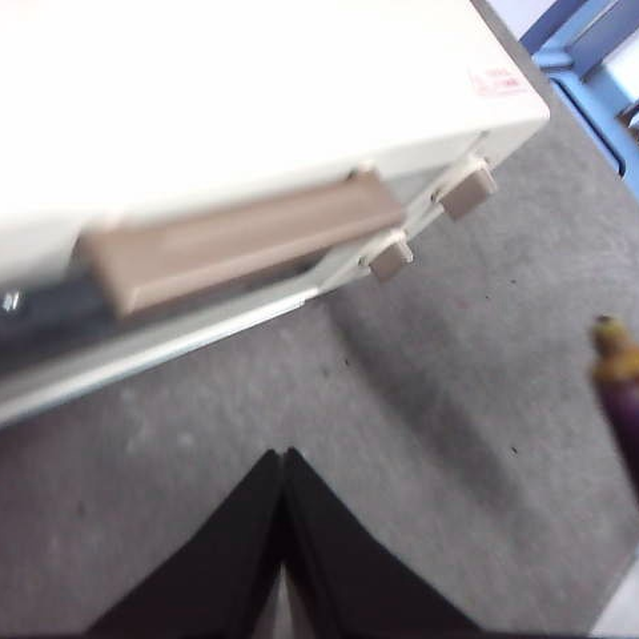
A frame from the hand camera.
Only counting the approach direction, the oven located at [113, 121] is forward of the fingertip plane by 8.6cm.
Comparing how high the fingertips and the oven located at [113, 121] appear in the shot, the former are lower.
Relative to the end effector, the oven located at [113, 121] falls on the left.
